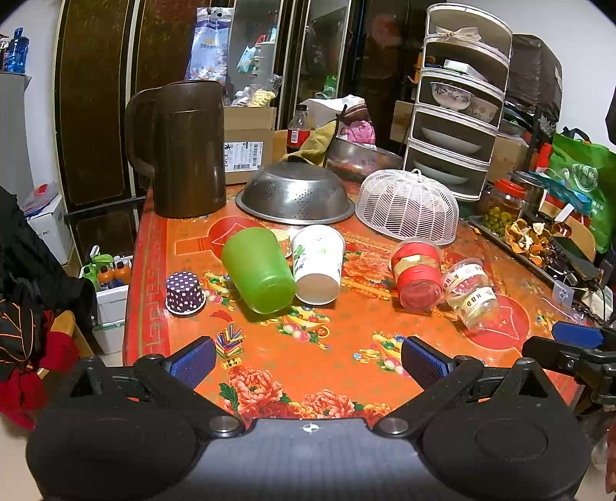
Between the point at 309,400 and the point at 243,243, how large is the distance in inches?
6.98

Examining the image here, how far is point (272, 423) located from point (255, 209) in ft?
1.651

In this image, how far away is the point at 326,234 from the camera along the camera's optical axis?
0.344 m

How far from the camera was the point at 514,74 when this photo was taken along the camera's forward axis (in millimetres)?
678

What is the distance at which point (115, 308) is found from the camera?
928mm

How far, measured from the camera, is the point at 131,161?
41.4 centimetres

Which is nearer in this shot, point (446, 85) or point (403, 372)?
point (403, 372)

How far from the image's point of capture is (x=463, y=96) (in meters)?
0.480

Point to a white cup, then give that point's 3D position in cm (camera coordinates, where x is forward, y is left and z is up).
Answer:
[318,264], at (31.2, -1.2, 0.9)

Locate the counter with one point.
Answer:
(346, 331)

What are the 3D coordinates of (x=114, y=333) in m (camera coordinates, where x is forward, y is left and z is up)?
(0.966, 0.795, -0.248)

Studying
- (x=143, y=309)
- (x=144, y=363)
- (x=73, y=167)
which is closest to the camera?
(x=144, y=363)

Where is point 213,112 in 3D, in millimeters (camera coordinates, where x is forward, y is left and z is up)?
(438, 169, 287)

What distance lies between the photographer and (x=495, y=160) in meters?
0.838

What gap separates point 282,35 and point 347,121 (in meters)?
0.617

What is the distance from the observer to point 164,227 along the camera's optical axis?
46.0 centimetres

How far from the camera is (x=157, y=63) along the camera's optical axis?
70.4cm

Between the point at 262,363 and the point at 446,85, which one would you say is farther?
the point at 446,85

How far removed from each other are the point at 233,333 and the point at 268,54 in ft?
3.631

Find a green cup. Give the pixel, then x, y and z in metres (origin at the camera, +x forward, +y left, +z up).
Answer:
[256,269], at (0.290, 0.052, 0.003)
